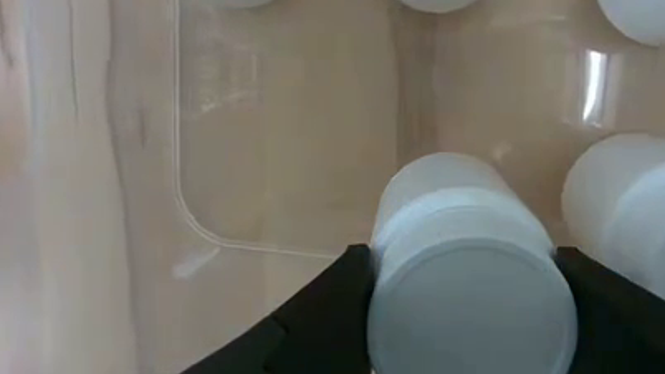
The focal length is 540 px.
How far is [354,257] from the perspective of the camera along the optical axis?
0.101 m

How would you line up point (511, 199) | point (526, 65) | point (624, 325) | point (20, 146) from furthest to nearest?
point (20, 146) > point (526, 65) > point (511, 199) > point (624, 325)

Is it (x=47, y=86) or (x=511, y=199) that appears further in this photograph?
(x=47, y=86)

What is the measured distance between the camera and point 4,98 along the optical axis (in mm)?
210

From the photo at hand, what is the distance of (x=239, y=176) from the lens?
190mm

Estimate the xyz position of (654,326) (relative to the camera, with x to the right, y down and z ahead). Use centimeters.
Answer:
(4.2, 1.9, 6.5)

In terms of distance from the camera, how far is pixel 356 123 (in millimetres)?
176

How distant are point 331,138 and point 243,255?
2.07 inches

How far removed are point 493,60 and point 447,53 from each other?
0.015 metres

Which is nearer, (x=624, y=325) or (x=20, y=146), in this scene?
(x=624, y=325)

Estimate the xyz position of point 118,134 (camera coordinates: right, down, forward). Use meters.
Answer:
(-0.074, -0.018, 0.200)

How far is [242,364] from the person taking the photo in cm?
6.3

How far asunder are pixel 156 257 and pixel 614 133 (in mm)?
163

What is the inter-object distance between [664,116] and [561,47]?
0.038 m

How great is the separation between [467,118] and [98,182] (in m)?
0.133

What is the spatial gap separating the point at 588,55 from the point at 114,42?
0.514 feet

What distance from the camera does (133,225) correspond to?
0.205 meters

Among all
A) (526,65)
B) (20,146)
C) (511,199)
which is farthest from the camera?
(20,146)

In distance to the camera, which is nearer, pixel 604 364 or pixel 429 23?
pixel 604 364

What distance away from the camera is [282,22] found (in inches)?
6.97

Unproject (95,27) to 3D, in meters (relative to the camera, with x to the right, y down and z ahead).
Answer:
(-0.080, -0.055, 0.195)

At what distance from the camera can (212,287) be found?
0.200m

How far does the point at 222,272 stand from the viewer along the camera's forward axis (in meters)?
0.198
